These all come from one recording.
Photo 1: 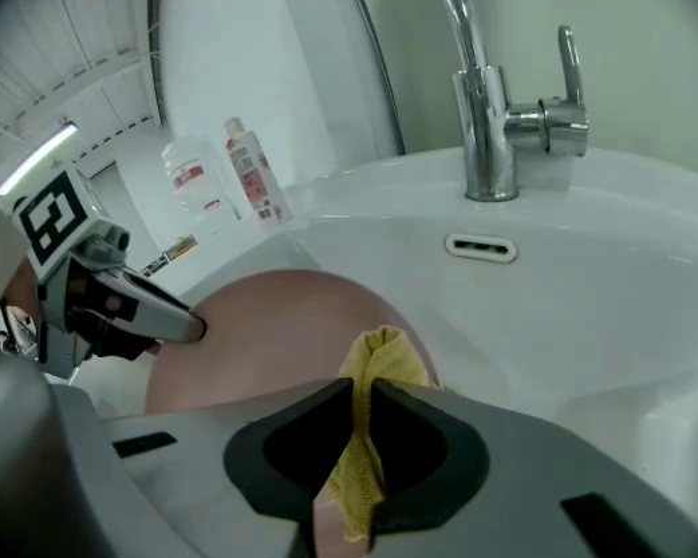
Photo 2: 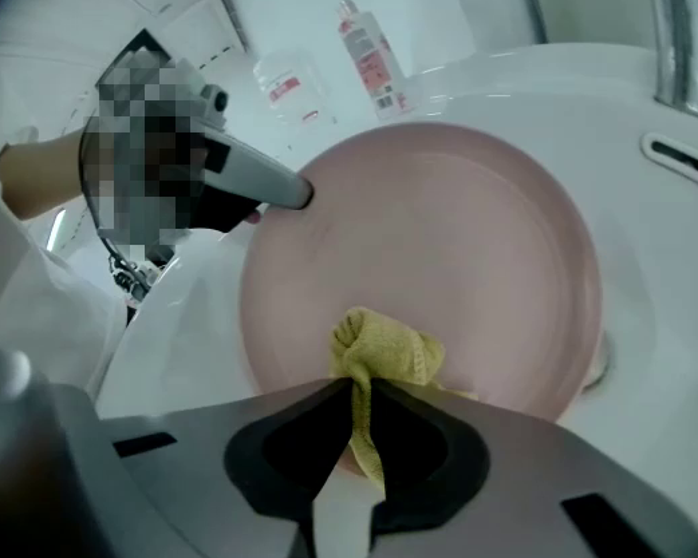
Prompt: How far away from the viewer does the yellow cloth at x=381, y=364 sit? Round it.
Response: approximately 11 cm

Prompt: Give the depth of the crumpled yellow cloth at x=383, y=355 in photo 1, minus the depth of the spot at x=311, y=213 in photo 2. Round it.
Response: -4 cm

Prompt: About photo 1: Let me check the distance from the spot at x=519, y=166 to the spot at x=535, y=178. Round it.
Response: approximately 2 cm

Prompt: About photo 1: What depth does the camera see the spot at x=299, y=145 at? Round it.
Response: approximately 37 cm

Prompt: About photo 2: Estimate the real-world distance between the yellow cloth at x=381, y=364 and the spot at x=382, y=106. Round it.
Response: approximately 38 cm

